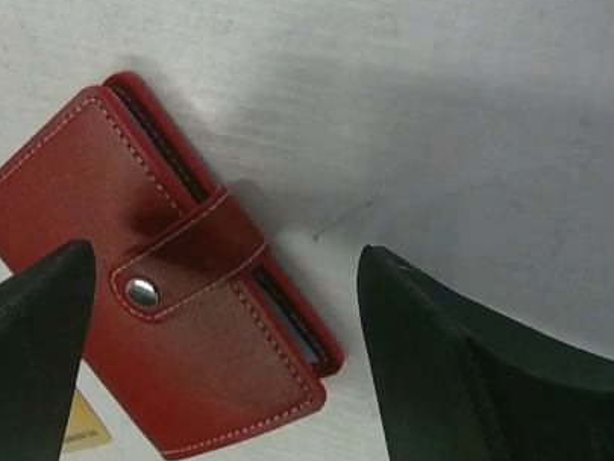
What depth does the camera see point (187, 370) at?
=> Around 174 millimetres.
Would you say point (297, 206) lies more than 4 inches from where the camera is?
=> yes
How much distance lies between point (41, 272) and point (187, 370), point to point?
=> Estimated: 69 millimetres.
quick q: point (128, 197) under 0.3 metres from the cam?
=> yes
